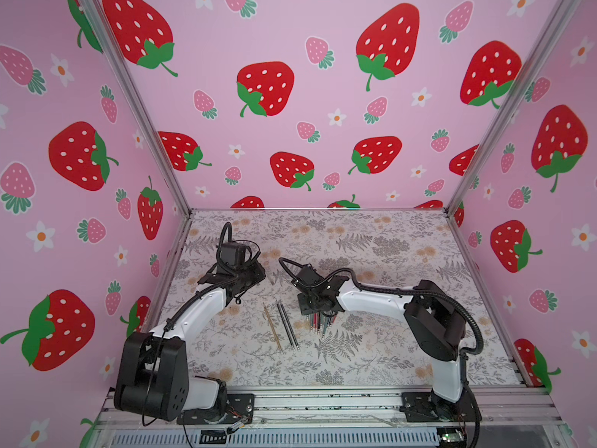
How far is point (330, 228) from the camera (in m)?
1.180
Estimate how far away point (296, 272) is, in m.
1.037
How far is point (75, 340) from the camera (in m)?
0.672
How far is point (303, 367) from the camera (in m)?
0.829
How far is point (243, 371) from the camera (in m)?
0.822
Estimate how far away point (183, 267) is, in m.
1.050
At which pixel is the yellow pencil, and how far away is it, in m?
(277, 340), 0.874 m
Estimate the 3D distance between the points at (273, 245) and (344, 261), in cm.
28.8
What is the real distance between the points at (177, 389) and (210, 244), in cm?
74.3
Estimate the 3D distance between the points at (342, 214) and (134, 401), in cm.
97.8
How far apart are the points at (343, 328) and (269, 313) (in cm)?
24.8
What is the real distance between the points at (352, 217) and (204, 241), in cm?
63.6
